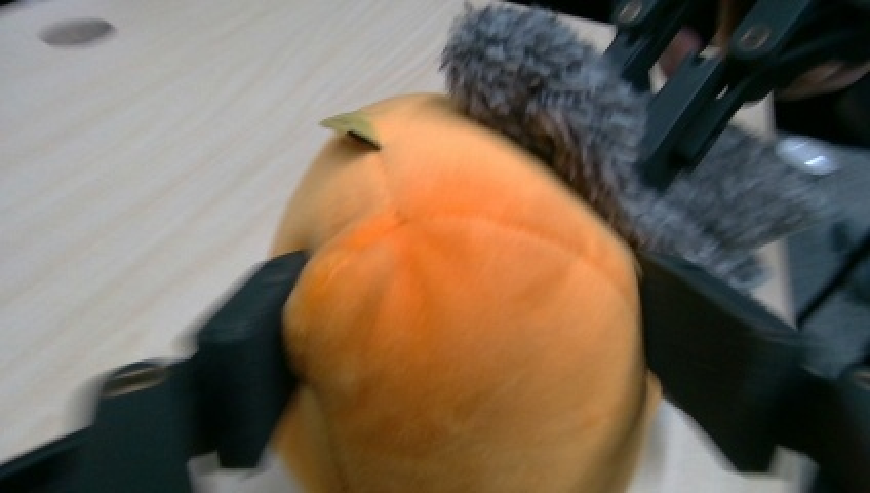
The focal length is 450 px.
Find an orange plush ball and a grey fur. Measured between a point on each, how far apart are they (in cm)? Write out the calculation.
Orange plush ball: at (479, 387), depth ≈ 7.1 cm
Grey fur: at (532, 83), depth ≈ 9.8 cm
Difference in the image plane ≈ 6.0 cm
Depth difference = 9.8 - 7.1 = 2.7 cm
Straight-line distance = √(difference in the image plane² + depth difference²) = √(6.0² + 2.7²) = 6.6 cm
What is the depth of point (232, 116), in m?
0.290
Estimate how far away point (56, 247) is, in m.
0.213
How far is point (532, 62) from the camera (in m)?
0.098
